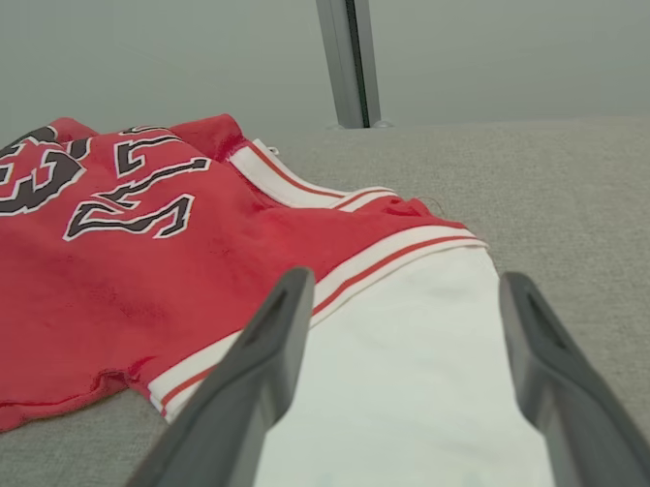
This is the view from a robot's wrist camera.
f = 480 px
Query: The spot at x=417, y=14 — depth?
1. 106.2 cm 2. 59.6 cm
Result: 2
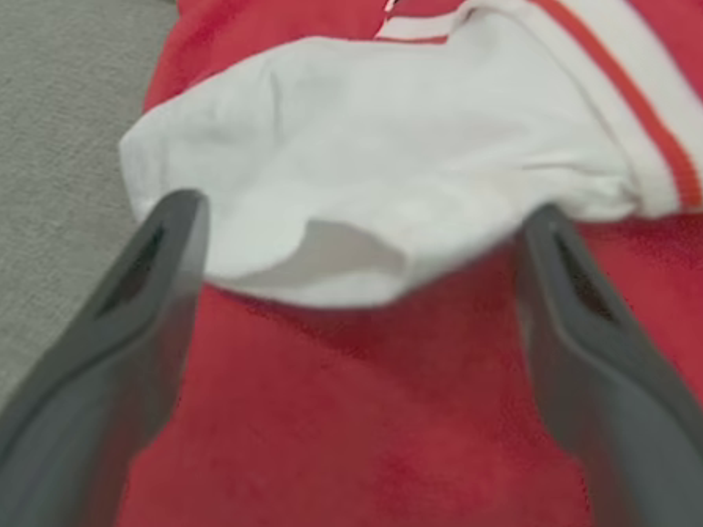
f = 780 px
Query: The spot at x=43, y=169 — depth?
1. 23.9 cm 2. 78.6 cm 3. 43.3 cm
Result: 1
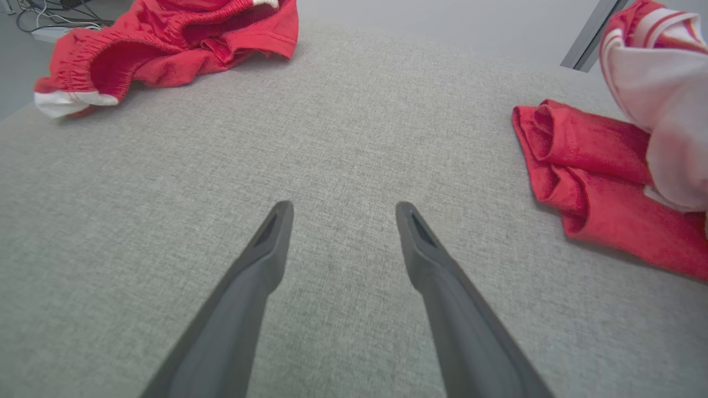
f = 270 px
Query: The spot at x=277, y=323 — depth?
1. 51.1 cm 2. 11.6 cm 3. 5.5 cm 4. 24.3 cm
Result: 2
